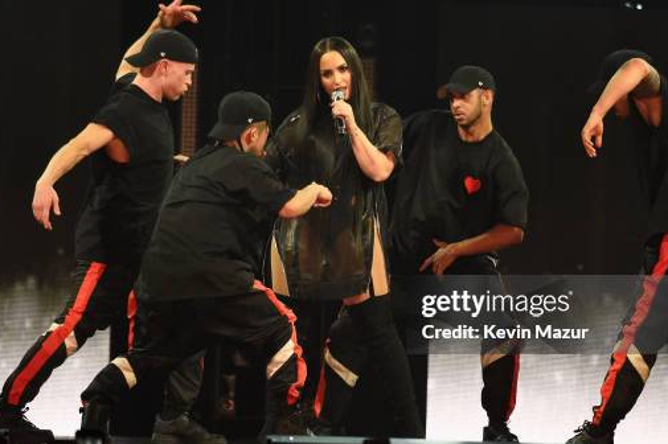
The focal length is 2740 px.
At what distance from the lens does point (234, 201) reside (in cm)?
1523

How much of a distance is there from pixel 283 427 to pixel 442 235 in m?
1.46

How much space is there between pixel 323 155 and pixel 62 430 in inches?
85.5

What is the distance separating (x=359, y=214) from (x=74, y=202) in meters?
1.66

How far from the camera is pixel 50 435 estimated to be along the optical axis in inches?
596

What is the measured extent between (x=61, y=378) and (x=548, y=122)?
125 inches

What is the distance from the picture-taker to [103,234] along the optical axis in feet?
51.1

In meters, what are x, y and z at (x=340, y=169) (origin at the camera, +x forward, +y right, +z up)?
(15.58, 0.04, 0.30)

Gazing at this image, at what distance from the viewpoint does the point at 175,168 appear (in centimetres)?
1562

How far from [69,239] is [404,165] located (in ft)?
6.49

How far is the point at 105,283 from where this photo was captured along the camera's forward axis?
15.5 meters

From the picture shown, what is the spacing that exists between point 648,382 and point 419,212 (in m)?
1.64

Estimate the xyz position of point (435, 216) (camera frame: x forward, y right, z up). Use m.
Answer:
(15.70, 0.58, 0.03)

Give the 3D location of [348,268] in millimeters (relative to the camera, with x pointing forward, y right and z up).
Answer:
(15554, 83, -267)

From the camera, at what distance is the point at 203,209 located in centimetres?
1526

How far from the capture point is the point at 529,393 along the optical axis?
51.5ft

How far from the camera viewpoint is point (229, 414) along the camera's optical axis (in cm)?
1567

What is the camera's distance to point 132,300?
15.5 meters
